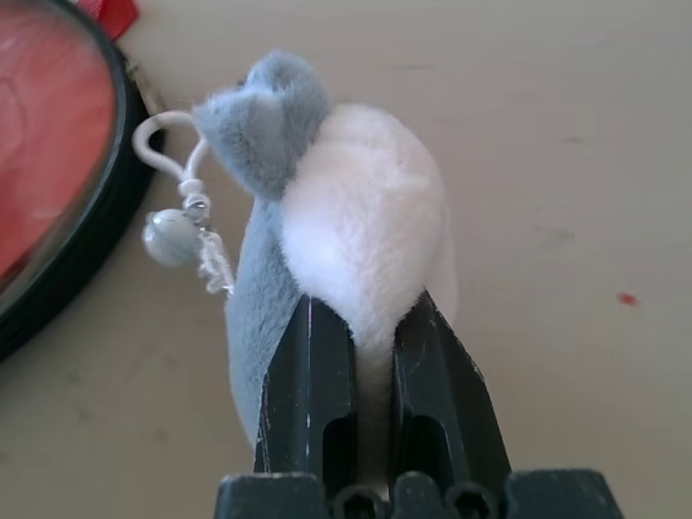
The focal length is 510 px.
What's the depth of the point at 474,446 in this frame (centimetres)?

7.5 cm.

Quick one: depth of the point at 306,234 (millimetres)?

102 mm.

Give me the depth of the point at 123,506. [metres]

0.149 m.

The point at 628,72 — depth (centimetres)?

21.5 cm.

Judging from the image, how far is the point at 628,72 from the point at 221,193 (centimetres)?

17.4 cm.

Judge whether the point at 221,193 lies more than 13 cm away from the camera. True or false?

True.

